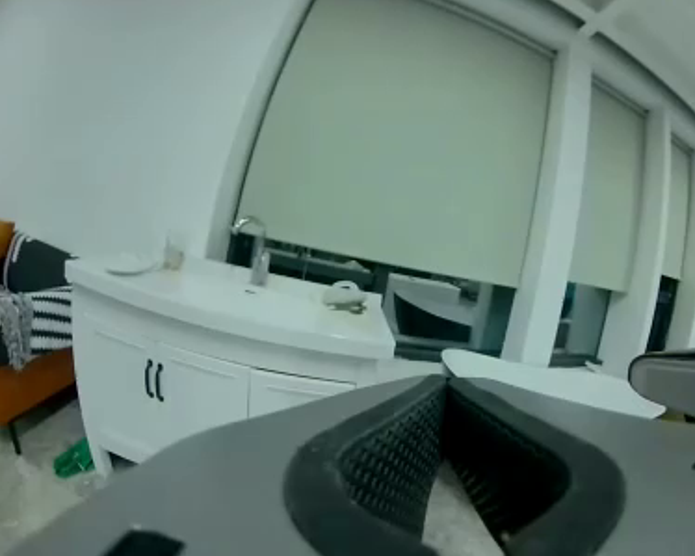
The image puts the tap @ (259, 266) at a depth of 111 centimetres.
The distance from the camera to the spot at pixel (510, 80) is 118 centimetres.
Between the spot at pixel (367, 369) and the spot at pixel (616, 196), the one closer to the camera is the spot at pixel (367, 369).
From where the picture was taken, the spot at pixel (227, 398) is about 81 centimetres away.
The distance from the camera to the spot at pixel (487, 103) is 121 centimetres.
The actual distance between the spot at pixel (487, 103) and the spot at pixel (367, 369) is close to 146 centimetres.
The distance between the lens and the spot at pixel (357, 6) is 116 centimetres.
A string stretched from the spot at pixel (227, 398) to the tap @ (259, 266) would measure 48 centimetres.
